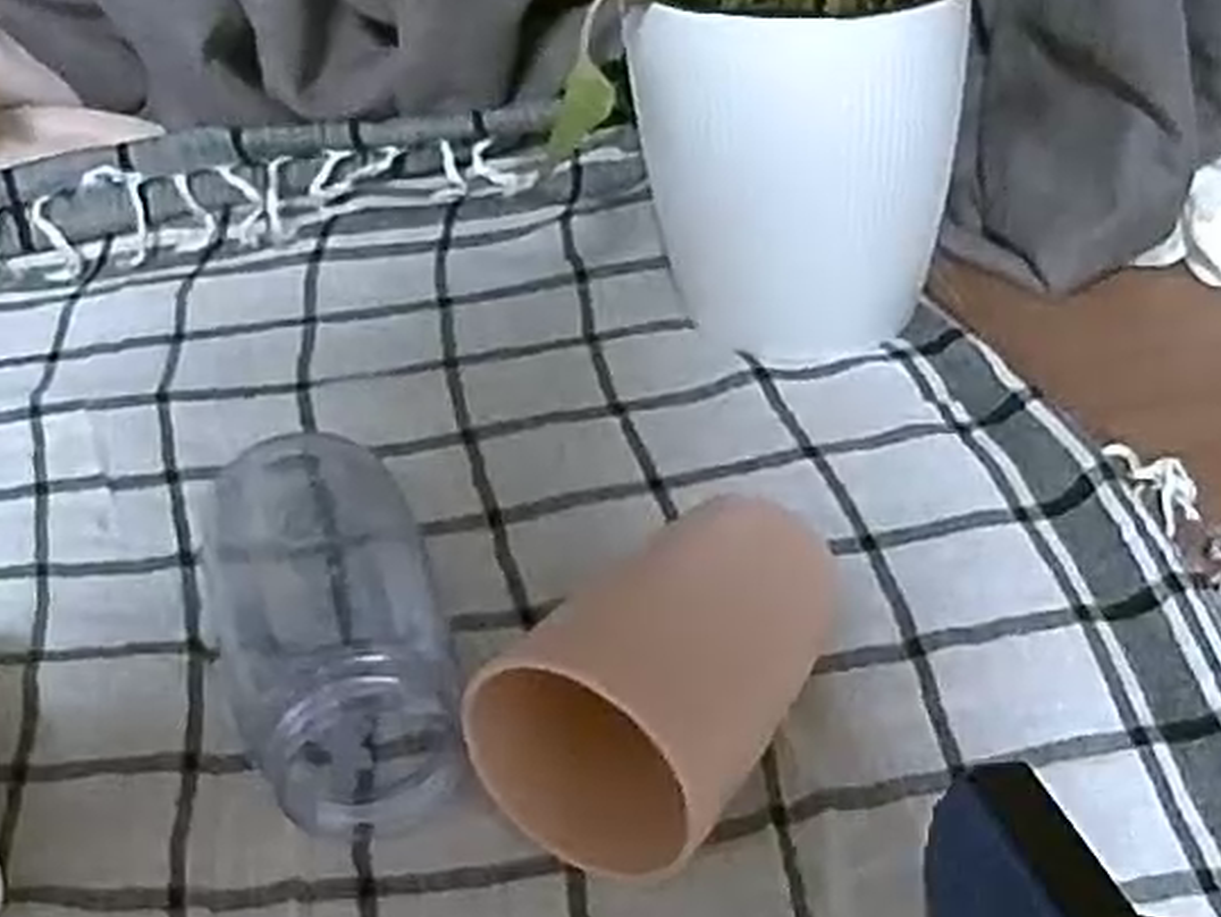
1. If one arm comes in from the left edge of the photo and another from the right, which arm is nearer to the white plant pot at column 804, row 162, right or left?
right
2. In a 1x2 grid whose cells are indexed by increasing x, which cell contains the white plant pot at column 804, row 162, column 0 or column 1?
column 1
